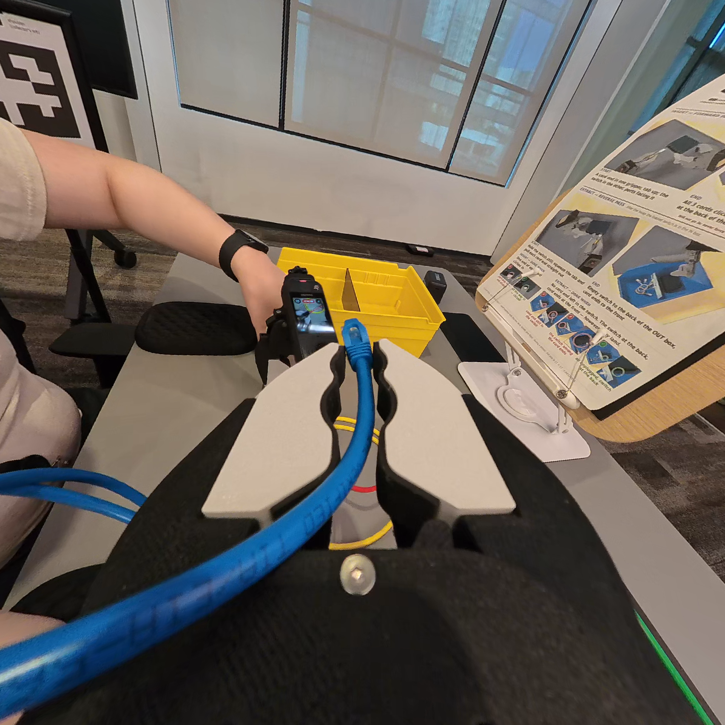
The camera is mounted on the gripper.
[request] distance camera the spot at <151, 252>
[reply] 205.0 cm
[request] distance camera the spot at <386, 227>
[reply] 311.5 cm
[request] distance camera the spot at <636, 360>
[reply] 33.9 cm
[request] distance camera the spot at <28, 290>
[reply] 153.4 cm
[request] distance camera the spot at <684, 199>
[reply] 34.5 cm
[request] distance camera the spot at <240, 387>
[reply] 44.9 cm
